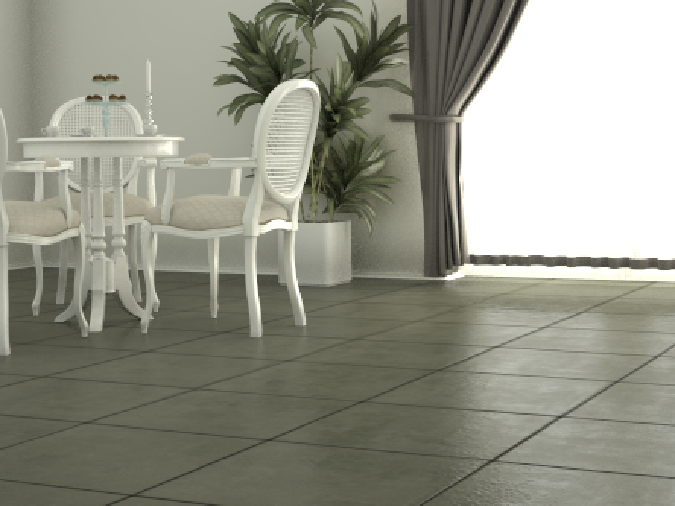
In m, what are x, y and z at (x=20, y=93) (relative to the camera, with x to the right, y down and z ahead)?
(-2.14, -1.08, 8.98)

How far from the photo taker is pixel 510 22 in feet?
24.1

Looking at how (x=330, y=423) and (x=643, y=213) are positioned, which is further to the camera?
(x=643, y=213)

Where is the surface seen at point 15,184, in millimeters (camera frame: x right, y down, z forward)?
(-2154, -460, 8976)

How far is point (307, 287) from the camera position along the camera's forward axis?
7488 millimetres

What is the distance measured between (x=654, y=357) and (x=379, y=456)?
5.97 ft

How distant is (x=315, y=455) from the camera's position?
133 inches

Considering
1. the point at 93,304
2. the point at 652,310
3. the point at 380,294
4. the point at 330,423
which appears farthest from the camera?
the point at 380,294

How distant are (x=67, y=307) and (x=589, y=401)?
3370mm

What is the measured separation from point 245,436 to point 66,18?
5.92 metres

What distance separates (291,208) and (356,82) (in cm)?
172

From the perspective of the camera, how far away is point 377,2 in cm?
792

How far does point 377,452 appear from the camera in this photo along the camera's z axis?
3404mm

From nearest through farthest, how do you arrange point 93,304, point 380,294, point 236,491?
point 236,491
point 93,304
point 380,294

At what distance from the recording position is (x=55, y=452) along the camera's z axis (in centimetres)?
345

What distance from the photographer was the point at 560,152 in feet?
24.5

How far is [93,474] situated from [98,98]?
2.97 meters

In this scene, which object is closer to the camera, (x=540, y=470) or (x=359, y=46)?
(x=540, y=470)

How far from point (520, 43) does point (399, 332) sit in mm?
2522

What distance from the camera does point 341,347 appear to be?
5.21m

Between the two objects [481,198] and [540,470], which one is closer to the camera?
[540,470]

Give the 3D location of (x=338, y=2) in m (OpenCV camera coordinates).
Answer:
(0.00, -1.38, 7.31)

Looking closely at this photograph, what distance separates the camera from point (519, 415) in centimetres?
384
